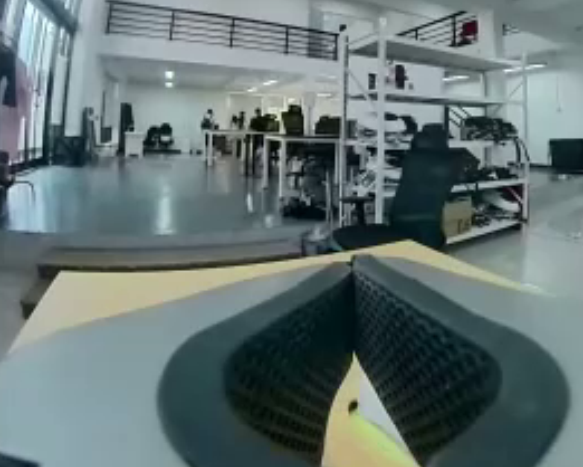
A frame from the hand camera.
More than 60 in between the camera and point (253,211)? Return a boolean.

True

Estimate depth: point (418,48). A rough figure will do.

Roughly 217 cm.

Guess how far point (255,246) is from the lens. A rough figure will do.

Maybe 269 cm.

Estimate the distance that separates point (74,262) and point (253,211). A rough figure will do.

About 153 cm, straight-line.

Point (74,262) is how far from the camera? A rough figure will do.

Point (74,262) sits about 223 cm away.

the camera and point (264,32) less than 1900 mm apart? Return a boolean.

False

